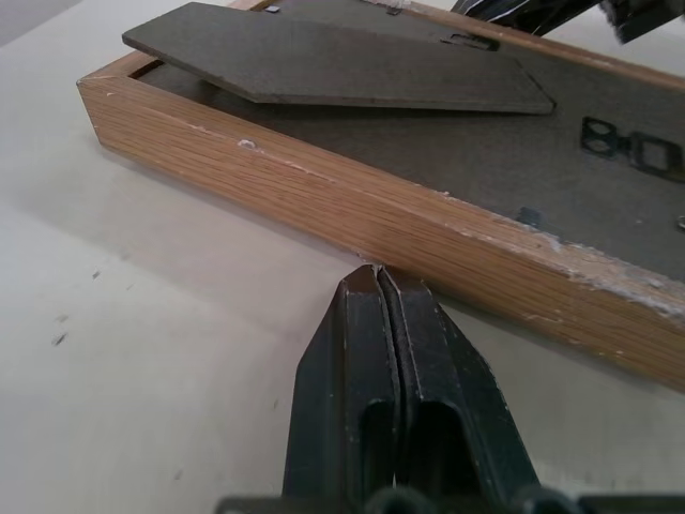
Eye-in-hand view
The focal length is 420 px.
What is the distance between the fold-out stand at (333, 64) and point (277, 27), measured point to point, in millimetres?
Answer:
Approximately 24 millimetres.
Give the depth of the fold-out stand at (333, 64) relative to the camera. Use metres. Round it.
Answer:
Roughly 0.11 metres.
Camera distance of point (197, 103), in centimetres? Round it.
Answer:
Somewhere near 10 centimetres.
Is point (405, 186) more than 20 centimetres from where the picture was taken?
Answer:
no
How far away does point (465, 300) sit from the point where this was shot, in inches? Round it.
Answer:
It's 4 inches away.
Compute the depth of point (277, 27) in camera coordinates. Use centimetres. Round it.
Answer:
I'd estimate 12 centimetres.
